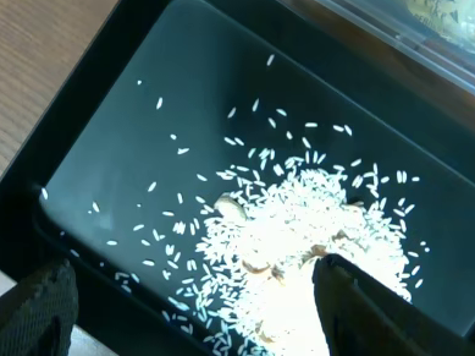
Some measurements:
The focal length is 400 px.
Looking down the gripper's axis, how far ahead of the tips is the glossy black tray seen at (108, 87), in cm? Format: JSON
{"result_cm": 14.8}
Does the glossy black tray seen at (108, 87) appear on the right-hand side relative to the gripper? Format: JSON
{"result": false}
